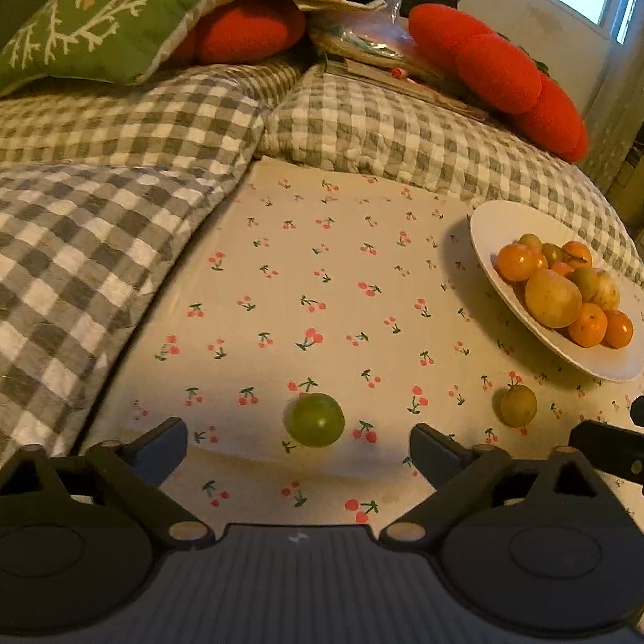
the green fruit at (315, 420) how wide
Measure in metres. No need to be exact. 0.03 metres.
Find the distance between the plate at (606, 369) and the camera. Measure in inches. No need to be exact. 8 inches.
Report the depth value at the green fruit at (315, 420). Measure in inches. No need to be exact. 7 inches.
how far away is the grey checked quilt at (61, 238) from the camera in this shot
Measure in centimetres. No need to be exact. 18 centimetres.
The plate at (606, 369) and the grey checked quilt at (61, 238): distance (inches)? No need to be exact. 15 inches.
